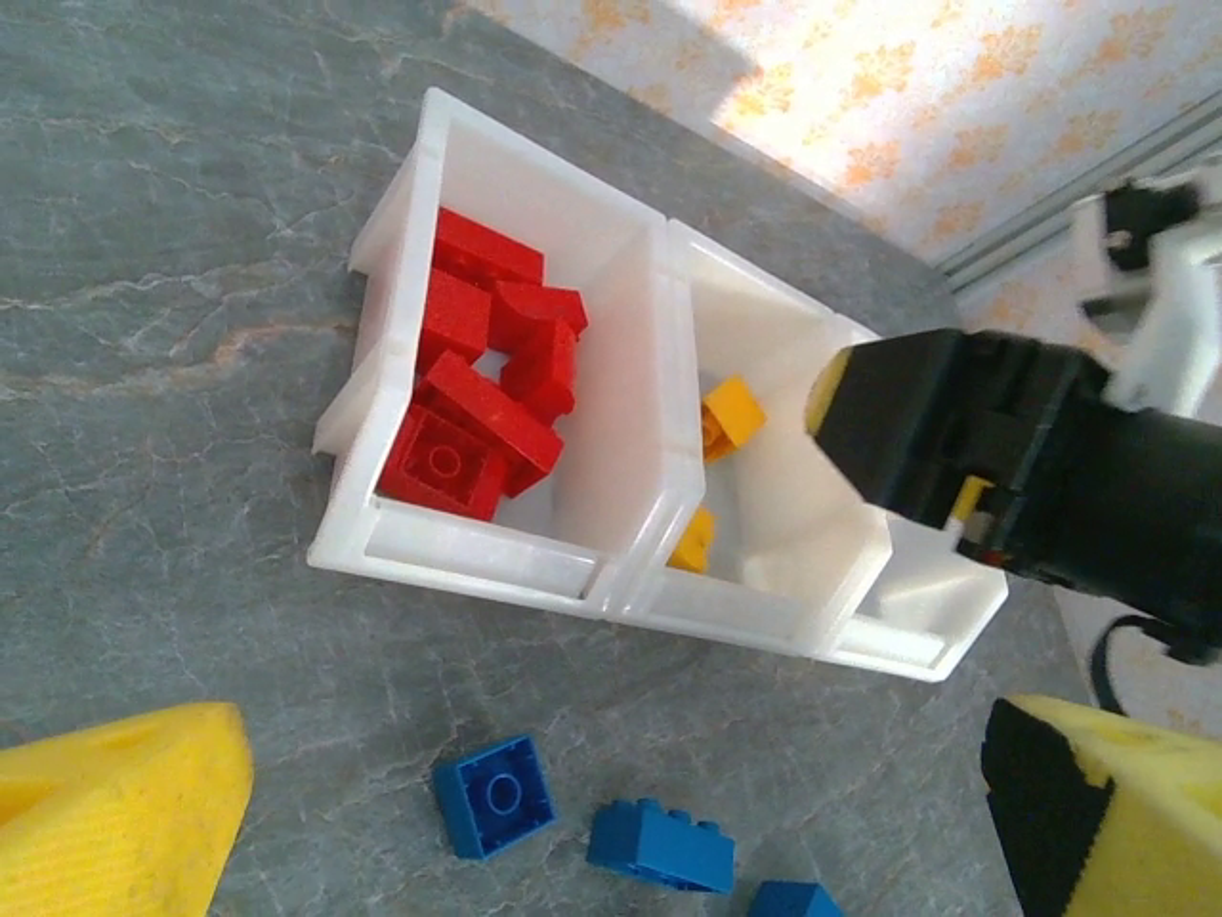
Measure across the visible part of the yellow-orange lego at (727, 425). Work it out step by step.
Physical span ~ 3.2 cm
Opposite edges: (708, 394), (740, 446)
Span in pixels = sqrt((740 - 708)**2 + (446 - 394)**2) = 61 px
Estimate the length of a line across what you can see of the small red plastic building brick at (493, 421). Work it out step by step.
Physical span ~ 6.3 cm
Opposite edges: (439, 359), (542, 477)
Span in pixels = sqrt((542 - 439)**2 + (477 - 359)**2) = 157 px
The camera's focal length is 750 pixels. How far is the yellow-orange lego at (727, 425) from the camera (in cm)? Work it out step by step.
Depth = focal length * physical span / span in pixels = 750 * 3.2 / 61 = 39.3 cm
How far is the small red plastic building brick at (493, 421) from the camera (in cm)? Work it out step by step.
Depth = focal length * physical span / span in pixels = 750 * 6.3 / 157 = 30.1 cm
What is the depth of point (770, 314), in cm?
40.5
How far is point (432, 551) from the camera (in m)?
0.259
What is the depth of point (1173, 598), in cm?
19.5
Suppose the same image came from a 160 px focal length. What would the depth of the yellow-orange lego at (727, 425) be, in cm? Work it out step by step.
Depth = focal length * physical span / span in pixels = 160 * 3.2 / 61 = 8.4 cm
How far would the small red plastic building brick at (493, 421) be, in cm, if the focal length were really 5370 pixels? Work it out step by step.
Depth = focal length * physical span / span in pixels = 5370 * 6.3 / 157 = 215.5 cm
